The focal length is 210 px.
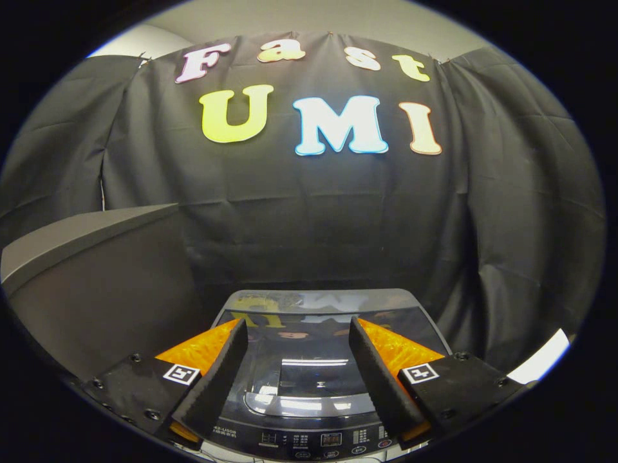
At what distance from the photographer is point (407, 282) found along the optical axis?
85.9cm

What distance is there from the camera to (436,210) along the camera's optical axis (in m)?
0.774

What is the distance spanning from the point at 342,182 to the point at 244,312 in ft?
2.027

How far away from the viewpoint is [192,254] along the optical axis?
0.794m

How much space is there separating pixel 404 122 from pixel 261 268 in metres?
0.924

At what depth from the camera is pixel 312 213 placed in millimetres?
791

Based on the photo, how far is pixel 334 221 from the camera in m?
0.794

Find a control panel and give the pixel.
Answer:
(329, 440)

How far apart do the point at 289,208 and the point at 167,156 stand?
587 mm

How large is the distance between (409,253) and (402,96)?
2.628 ft

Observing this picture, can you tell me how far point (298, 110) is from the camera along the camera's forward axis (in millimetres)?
705

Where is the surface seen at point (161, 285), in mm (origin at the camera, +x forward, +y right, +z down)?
(231, -203, 83)

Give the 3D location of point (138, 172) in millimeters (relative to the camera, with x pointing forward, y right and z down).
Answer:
(636, -710, -301)

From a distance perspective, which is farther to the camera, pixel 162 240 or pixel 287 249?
pixel 287 249

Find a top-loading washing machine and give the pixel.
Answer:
(309, 308)

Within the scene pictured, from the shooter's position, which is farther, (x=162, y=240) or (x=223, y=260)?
(x=223, y=260)

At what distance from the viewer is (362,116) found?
2.267ft

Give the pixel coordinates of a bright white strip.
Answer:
(541,360)

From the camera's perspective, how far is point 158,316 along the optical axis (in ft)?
0.675
